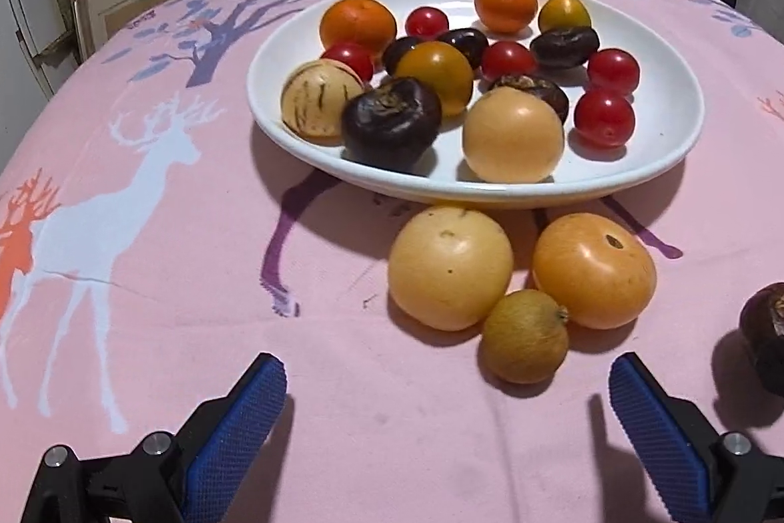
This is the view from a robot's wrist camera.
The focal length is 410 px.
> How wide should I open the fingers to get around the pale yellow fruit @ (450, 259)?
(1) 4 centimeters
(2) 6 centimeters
1
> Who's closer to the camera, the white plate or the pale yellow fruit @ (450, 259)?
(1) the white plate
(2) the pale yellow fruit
2
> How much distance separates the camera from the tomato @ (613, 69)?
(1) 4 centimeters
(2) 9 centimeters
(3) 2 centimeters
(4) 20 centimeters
4
